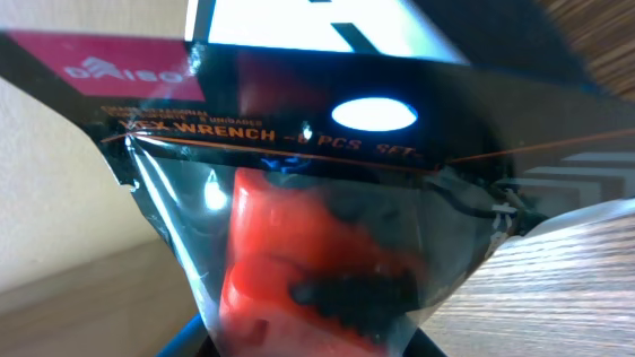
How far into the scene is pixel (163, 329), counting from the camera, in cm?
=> 76.1
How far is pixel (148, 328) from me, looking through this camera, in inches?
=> 29.5
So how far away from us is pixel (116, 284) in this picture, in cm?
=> 75.0
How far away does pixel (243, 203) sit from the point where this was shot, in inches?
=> 2.6
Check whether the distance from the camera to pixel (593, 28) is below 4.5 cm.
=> No.
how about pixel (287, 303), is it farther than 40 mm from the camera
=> Yes.
